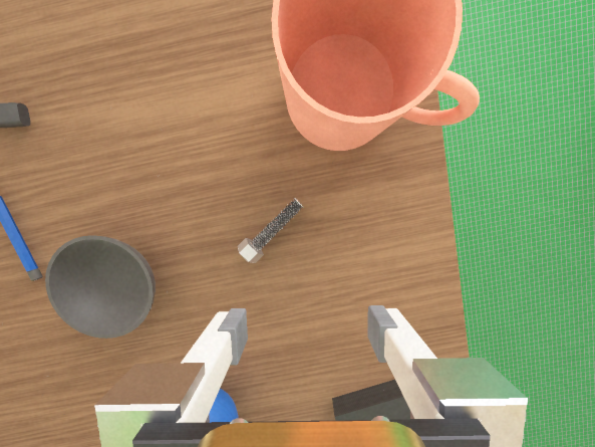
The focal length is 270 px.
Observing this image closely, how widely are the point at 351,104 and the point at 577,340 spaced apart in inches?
68.00

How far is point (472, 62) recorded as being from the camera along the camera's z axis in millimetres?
1084

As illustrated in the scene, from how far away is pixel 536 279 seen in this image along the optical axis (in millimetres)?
1181

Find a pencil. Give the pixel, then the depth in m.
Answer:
(13, 232), 0.241 m

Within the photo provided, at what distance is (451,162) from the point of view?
1.13m

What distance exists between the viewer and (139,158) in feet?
0.78

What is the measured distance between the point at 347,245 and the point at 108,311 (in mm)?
226

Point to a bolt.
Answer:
(254, 246)

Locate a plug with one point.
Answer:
(4, 115)

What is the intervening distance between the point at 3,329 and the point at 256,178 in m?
0.29

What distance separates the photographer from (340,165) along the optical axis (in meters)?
0.23

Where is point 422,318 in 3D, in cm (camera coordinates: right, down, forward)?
(11.9, 9.1, 24.8)

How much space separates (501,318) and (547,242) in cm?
39.3

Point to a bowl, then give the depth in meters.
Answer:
[100,285], 0.248 meters

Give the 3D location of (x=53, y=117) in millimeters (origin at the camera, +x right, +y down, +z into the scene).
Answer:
(-207, -89, 235)

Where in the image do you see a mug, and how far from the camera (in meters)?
(367, 48), 0.218 meters

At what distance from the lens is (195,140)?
0.23m

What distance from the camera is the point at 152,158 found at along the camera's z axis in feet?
0.78

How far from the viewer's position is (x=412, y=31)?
0.17 m
